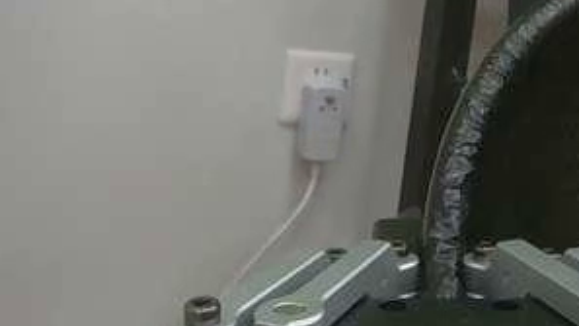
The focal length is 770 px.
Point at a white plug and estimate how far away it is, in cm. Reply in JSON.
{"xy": [322, 112], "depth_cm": 86.3}
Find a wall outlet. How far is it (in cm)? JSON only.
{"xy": [322, 69], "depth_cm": 88.7}
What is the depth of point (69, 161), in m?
0.781
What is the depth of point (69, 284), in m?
0.800
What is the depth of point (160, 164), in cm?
82.4
